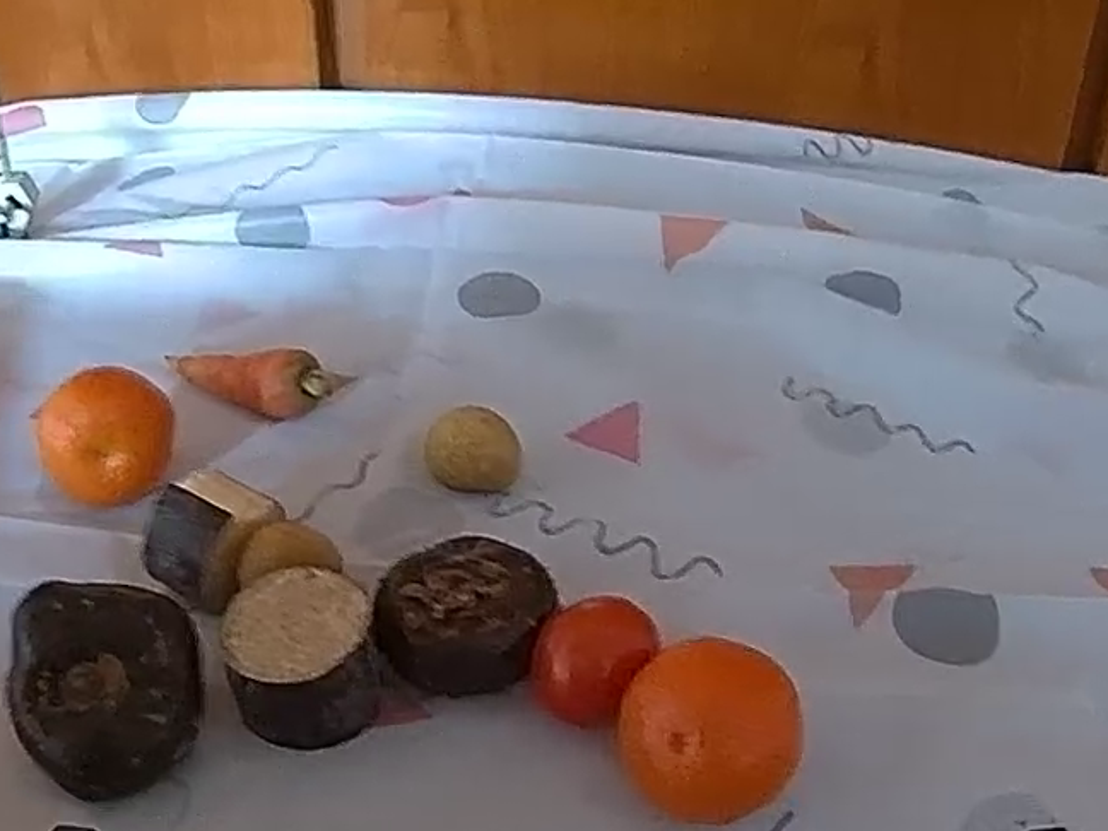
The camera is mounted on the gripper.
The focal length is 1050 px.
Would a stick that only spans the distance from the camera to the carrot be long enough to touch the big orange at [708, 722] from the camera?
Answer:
yes
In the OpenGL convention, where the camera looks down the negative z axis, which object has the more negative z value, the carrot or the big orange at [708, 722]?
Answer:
the carrot
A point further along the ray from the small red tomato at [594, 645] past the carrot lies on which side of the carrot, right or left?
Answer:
left
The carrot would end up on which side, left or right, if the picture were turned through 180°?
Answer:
right
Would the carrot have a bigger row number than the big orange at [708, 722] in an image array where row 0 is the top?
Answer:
no
